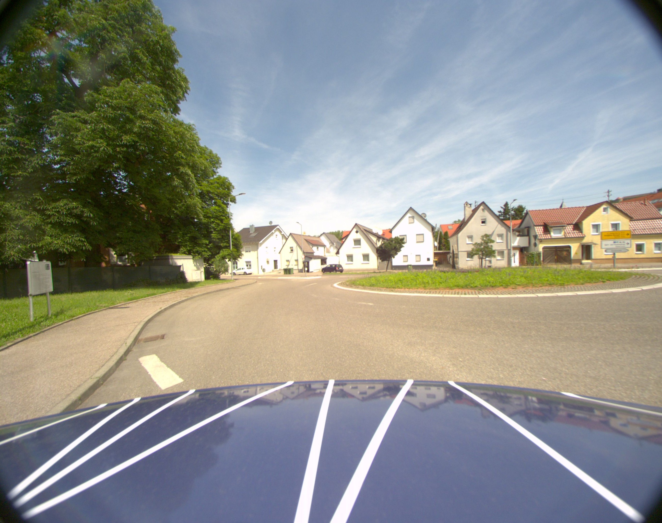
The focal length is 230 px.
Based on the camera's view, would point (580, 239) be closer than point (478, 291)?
No

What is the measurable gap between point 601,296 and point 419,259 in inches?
1090

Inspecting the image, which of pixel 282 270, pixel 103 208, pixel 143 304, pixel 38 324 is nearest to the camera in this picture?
pixel 38 324

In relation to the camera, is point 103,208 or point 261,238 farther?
point 261,238

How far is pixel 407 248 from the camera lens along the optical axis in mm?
34214

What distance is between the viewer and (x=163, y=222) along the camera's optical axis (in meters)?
21.2

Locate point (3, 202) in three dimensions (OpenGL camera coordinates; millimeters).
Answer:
(-16214, 3040, -11461)

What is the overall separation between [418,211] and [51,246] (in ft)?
114

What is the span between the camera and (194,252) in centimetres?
2097

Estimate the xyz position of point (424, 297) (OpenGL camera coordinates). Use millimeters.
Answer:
(3244, -1177, -8206)

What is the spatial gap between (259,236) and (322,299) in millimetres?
39420

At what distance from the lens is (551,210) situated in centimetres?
3148

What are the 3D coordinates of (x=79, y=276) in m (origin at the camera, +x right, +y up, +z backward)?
(-14.35, -0.71, -13.18)

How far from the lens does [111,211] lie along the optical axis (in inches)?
546

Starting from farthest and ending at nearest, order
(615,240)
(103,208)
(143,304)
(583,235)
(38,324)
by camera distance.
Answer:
(583,235) > (615,240) > (103,208) > (143,304) > (38,324)

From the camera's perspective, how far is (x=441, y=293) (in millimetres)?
8529

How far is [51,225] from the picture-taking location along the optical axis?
11208mm

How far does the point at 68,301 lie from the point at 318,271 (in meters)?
32.8

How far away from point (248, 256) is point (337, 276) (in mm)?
24907

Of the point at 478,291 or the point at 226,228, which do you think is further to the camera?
the point at 226,228

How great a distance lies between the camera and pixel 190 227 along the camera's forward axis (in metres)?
21.5

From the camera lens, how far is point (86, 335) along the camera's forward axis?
5.73 m

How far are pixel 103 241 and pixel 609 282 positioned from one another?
23.7m
